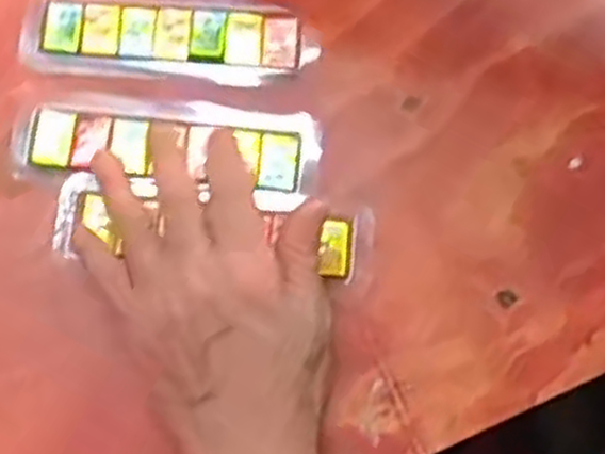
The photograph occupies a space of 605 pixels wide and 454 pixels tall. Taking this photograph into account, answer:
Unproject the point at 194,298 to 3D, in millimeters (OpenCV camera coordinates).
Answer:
(-41, 27, 317)

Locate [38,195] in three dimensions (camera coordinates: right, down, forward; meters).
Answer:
(-0.121, -0.014, 0.380)

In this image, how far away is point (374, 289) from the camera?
379 millimetres

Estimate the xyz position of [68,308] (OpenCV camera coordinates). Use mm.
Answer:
(-103, 36, 365)

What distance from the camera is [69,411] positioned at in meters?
0.354

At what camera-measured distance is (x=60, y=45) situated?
39.3cm

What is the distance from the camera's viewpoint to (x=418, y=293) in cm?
38.1

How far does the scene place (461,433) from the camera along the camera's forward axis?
0.366 meters

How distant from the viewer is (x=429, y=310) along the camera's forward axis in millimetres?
380

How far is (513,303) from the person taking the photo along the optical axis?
0.385 metres

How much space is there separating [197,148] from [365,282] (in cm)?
9.7

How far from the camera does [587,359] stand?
378mm

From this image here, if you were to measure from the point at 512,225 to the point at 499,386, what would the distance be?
0.247 feet

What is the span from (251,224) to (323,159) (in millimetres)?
72

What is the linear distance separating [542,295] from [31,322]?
0.228 meters

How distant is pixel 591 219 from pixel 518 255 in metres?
0.040

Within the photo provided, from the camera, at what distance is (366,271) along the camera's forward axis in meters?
0.380
